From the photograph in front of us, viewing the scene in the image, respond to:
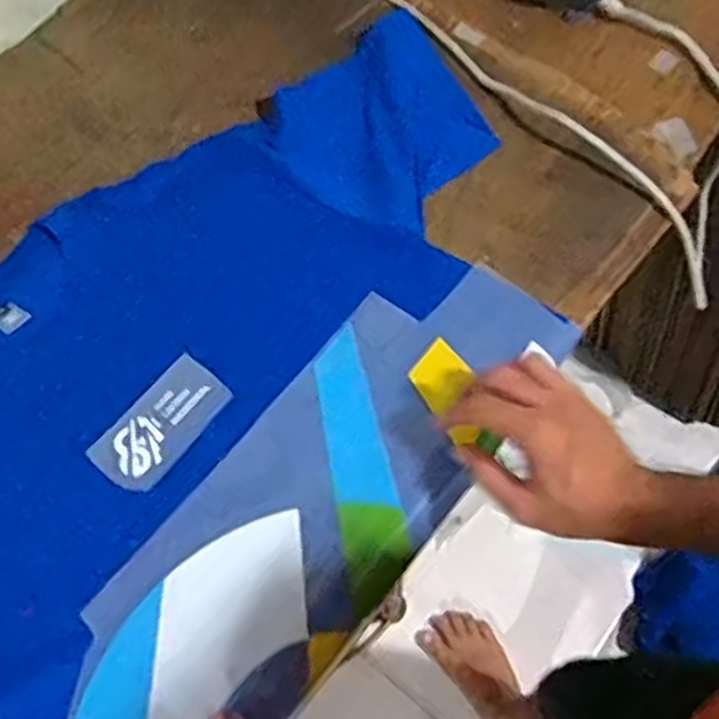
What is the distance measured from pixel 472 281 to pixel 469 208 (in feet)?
0.24

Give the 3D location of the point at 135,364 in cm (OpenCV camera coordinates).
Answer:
(-17.9, 0.3, 67.1)

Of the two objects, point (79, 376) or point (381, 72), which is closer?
point (79, 376)

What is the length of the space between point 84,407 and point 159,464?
0.08 meters

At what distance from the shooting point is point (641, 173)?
685mm

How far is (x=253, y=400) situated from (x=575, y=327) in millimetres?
261

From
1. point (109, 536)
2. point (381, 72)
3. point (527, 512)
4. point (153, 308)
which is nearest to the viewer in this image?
point (527, 512)

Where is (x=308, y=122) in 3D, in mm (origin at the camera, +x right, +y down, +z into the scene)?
(-46, -211, 733)

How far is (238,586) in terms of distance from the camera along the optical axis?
0.60 meters

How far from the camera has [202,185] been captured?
723mm

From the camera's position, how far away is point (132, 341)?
67.8 centimetres

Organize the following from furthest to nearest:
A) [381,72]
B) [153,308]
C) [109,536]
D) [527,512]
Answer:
[381,72] > [153,308] > [109,536] > [527,512]

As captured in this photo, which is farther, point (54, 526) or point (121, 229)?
point (121, 229)

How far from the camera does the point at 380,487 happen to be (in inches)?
23.84

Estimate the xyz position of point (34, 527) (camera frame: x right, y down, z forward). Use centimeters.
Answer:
(-23.6, 12.2, 61.5)

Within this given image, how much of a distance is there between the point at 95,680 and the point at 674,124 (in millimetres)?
646

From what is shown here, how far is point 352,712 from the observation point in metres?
1.31

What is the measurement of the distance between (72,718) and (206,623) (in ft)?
0.34

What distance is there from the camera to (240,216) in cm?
70.8

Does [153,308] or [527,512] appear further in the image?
[153,308]

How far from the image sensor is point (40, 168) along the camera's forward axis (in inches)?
30.67

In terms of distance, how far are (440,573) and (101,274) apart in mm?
881

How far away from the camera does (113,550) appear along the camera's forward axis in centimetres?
60.8
